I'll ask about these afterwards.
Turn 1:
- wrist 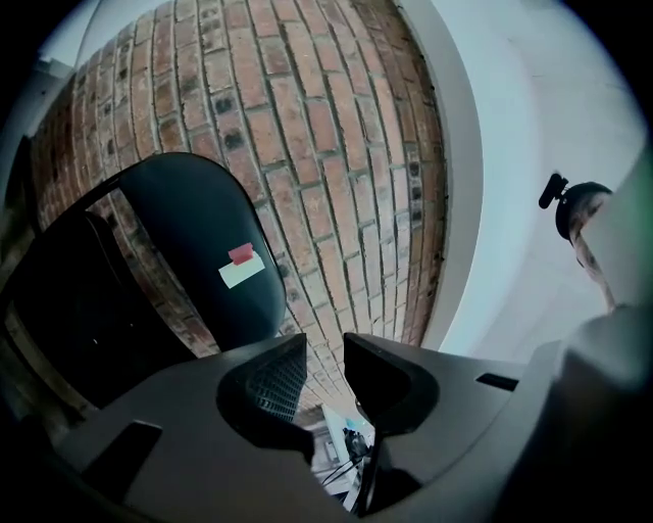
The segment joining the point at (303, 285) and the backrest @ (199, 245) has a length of 23.6 cm.
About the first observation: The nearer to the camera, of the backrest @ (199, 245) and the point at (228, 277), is the backrest @ (199, 245).
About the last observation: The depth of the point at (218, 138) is 19.9 cm.
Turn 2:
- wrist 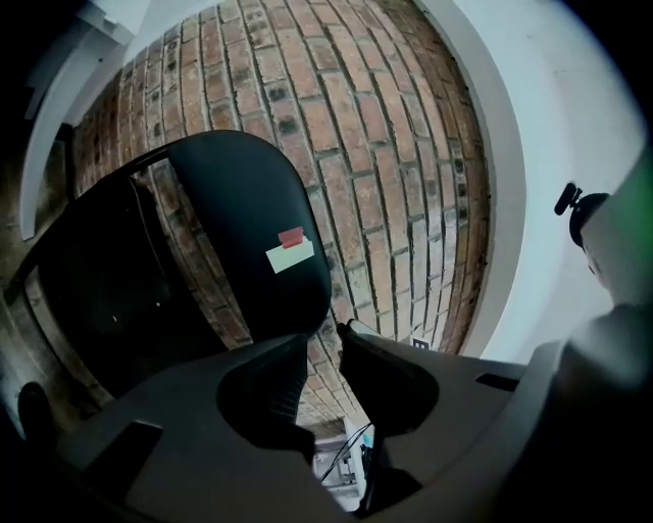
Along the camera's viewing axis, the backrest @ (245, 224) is 21.4 cm out.
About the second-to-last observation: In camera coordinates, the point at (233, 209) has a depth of 22.6 cm.
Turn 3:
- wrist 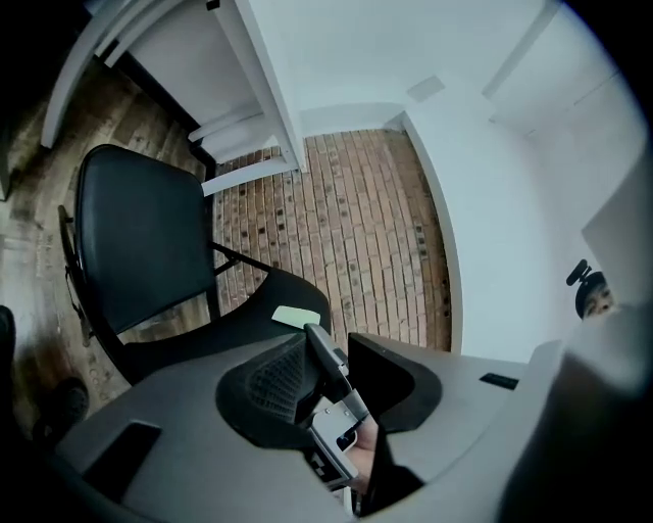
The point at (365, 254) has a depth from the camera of 76.1 cm.
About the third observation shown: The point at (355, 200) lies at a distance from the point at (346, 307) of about 55.9 cm.
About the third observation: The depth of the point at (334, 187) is 79.1 cm.
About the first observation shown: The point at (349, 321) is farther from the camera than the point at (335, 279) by 8.7 cm.
